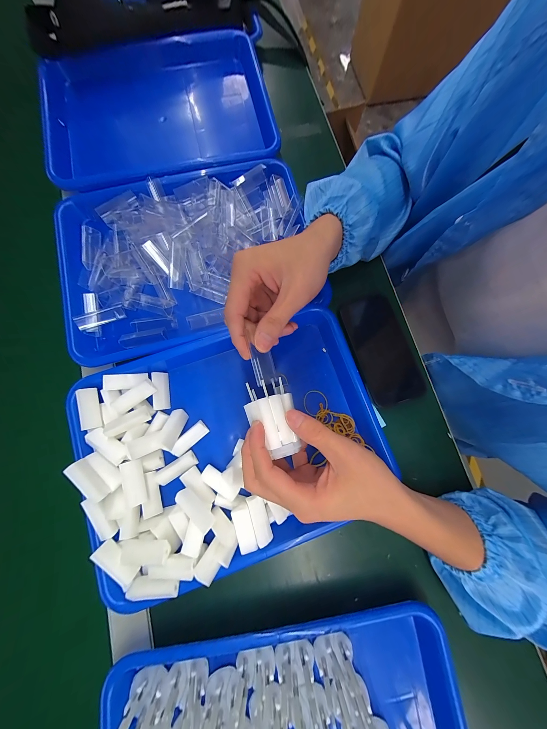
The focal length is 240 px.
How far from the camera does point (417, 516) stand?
0.203 m

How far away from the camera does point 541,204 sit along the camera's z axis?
0.188 metres

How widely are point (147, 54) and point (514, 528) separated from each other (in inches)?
31.56

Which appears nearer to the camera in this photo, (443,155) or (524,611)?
(524,611)

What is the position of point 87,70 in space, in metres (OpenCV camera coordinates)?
(-0.298, -0.472, 0.379)

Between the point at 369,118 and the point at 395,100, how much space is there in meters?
0.155

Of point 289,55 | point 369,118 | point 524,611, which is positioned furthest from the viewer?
point 369,118

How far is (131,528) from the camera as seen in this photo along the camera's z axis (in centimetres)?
25.1

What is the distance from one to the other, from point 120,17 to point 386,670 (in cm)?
92.4

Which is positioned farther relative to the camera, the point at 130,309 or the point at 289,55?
the point at 289,55

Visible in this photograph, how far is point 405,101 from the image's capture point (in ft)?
4.264

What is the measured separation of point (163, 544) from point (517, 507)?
0.367m

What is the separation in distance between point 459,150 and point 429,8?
164.8cm

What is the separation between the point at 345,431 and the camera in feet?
0.947

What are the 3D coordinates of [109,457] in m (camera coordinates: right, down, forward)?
(-0.178, 0.100, 0.256)

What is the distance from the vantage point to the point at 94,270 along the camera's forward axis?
1.008 feet

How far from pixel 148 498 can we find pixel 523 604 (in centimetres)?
35.4

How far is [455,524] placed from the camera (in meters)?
0.219

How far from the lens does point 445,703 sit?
24.5cm

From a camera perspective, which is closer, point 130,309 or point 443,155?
point 443,155

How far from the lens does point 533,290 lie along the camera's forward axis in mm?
191

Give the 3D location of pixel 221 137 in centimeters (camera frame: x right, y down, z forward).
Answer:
(-8.7, -38.2, 39.8)

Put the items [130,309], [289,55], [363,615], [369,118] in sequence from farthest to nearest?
[369,118]
[289,55]
[130,309]
[363,615]
